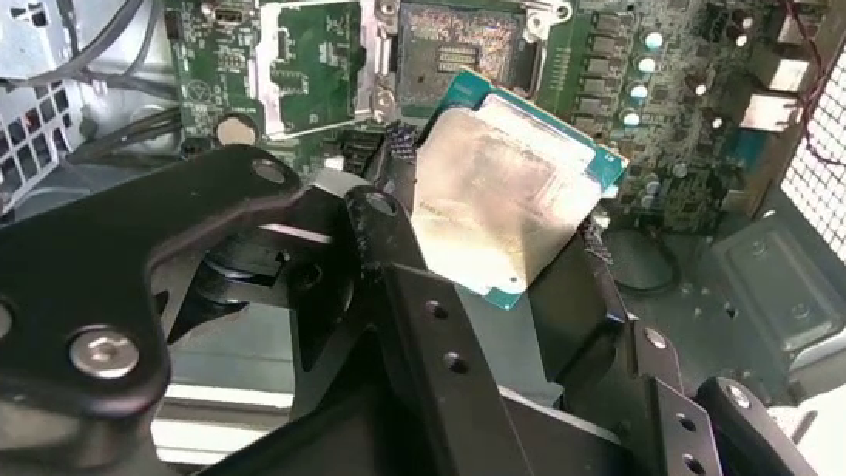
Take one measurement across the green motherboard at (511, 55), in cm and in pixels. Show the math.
Real span ≈ 28.6 cm
Opposite edges: (175, 55), (752, 55)
Span in pixels = 752 − 175 = 577 px
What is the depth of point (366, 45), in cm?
28.8
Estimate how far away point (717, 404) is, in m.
0.107
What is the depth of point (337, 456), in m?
0.067
